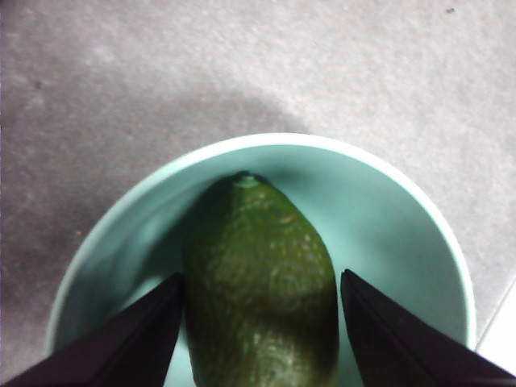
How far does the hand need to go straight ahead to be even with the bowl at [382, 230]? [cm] 1 cm
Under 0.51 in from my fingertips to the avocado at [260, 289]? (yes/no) no
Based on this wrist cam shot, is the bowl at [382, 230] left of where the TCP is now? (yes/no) no
